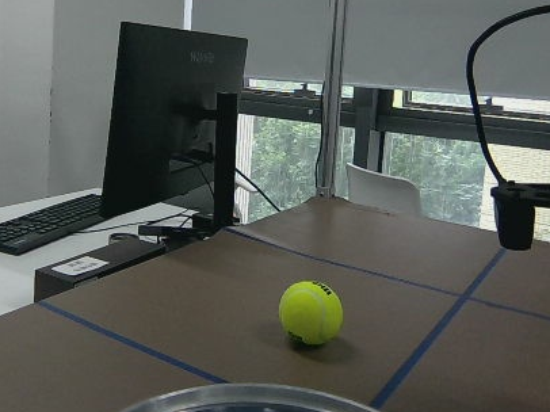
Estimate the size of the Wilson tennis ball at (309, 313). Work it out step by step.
Real size ≈ 6.6 cm
Edge pixels: (279, 313), (342, 313)
Size in the image = 342 − 279 = 63 px
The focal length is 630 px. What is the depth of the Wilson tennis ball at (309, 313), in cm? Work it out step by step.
Depth = focal length × real size ÷ size in the image = 630 × 6.6 ÷ 63 = 66.0 cm
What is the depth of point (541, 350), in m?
0.70
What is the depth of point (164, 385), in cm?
58.5
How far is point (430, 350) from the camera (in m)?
0.69
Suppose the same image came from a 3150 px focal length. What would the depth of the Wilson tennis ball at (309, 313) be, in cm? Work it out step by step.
Depth = focal length × real size ÷ size in the image = 3150 × 6.6 ÷ 63 = 330.0 cm
